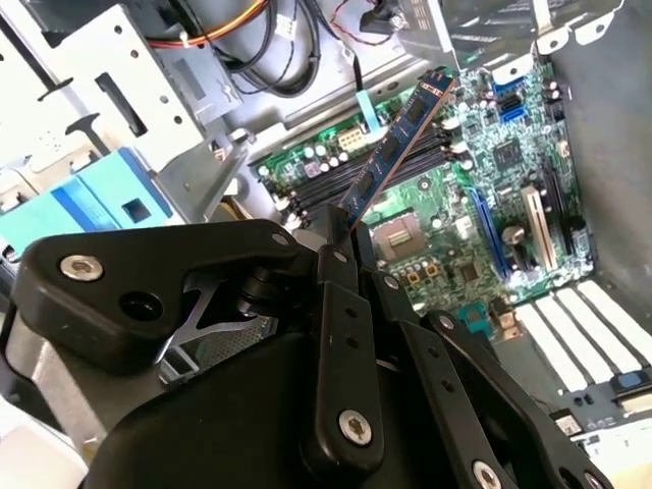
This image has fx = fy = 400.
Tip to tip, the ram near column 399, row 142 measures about 0.06m.
